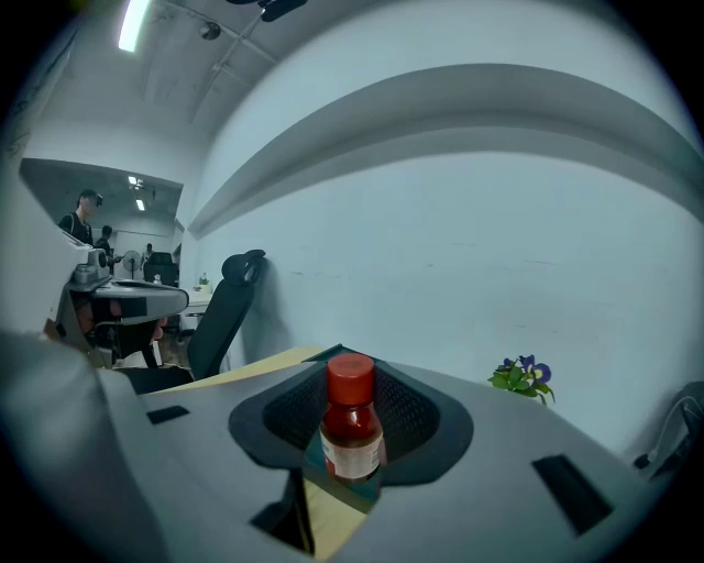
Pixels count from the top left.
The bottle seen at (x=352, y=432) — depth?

About 3.8 in from the camera.

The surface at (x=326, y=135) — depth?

About 19.1 in from the camera.

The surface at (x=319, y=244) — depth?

About 21.8 in from the camera.

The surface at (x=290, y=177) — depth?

About 26.0 in from the camera.

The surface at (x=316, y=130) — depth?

About 17.9 in from the camera.

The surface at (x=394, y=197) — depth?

About 16.5 in from the camera.

